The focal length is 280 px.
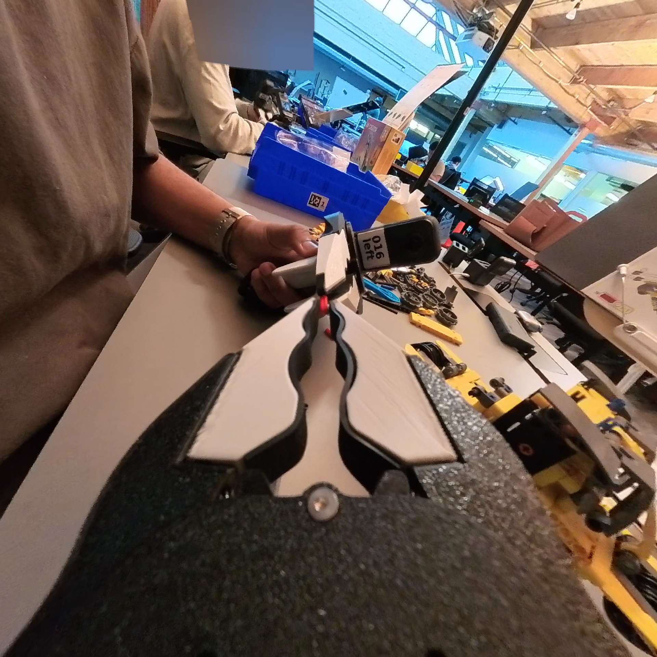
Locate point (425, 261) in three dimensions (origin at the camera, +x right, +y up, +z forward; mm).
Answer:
(98, 67, 276)

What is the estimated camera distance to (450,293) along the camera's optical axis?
20.94 inches

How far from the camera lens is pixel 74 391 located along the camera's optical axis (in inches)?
6.97

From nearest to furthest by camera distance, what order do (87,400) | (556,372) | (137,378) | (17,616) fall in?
(17,616) < (87,400) < (137,378) < (556,372)

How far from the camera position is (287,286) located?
261 mm

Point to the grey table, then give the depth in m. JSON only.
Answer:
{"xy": [142, 355], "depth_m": 0.204}

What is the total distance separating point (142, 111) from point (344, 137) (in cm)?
163.9

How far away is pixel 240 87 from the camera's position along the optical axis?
4.102 feet

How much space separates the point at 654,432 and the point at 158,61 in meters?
4.021

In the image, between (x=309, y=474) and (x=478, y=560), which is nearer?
(x=478, y=560)

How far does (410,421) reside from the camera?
73 mm

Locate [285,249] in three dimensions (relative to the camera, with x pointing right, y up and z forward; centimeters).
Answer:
(-4.3, 7.8, 27.5)

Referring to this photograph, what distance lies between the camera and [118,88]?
0.654 feet

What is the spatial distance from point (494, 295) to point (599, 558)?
691 millimetres

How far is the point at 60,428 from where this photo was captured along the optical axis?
15.3 cm

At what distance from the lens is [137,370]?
19.4cm

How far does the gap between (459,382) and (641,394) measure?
4195mm

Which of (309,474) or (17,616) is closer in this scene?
(17,616)
